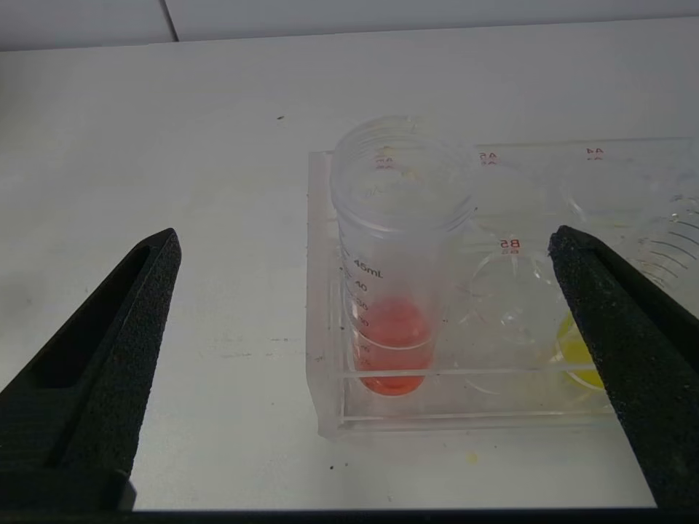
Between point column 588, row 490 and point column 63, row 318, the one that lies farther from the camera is point column 63, row 318.
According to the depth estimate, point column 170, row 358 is 8.2in from the camera.
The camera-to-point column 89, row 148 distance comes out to 10.7in.
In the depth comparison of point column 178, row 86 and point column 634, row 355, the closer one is point column 634, row 355.
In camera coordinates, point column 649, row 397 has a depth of 3.3in.
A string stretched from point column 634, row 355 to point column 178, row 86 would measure 11.6in.
